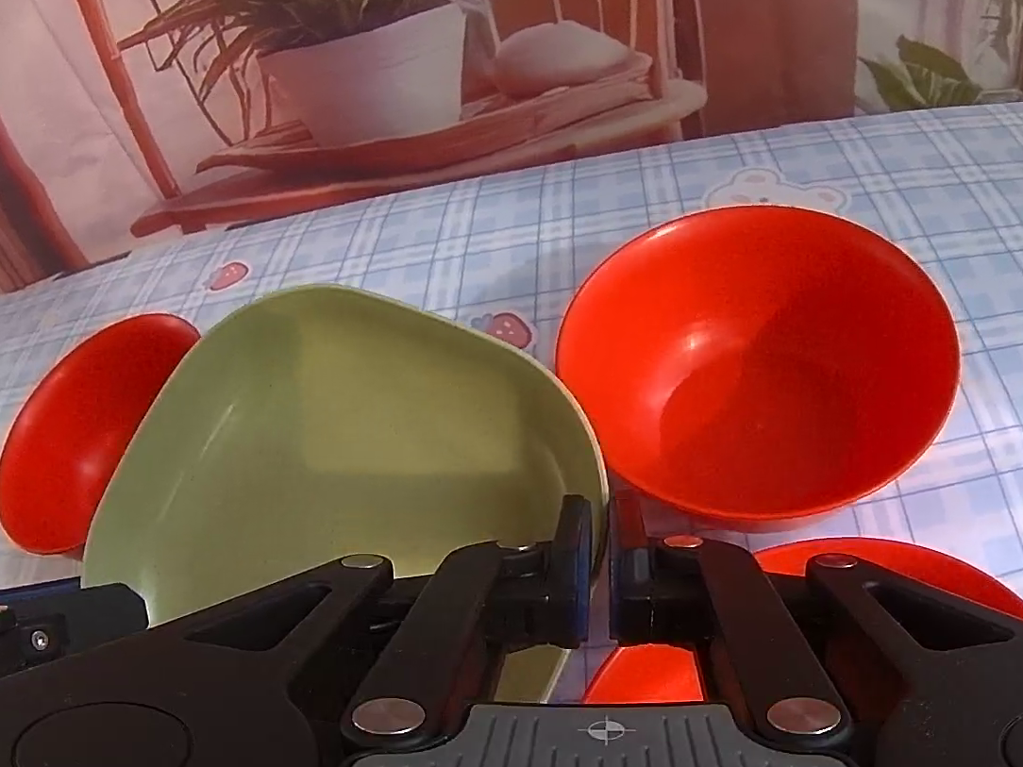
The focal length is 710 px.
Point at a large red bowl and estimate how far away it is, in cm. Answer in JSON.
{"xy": [759, 363], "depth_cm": 25.0}
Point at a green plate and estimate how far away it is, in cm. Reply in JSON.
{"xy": [328, 424], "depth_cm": 18.5}
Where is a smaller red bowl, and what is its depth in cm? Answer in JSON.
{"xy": [76, 424], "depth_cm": 25.2}
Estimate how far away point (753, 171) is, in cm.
33.8
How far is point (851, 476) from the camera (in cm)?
20.7
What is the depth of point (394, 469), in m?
0.180
